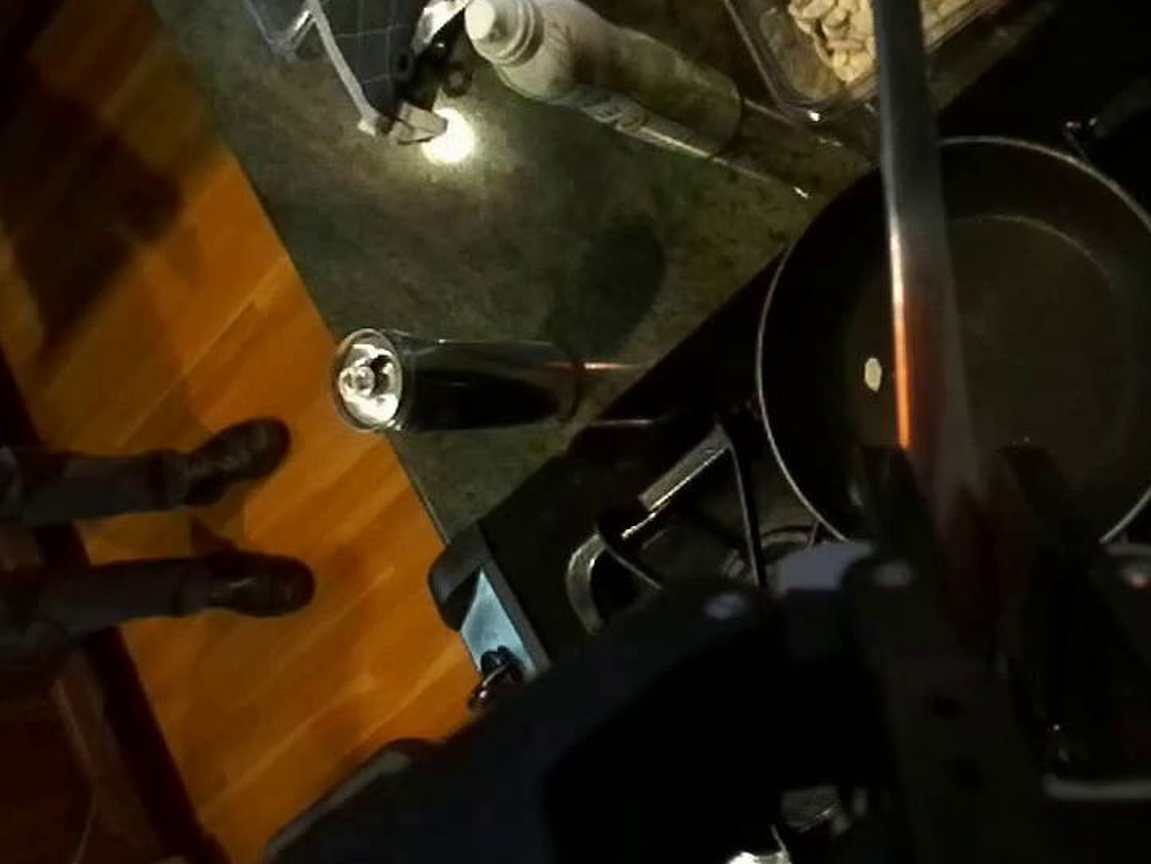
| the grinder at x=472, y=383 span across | 5.0 cm. |
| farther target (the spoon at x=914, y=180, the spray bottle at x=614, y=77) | The spray bottle. |
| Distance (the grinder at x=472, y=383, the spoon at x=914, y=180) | 53.6 cm. |
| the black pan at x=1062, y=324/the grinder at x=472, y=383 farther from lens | The grinder. |
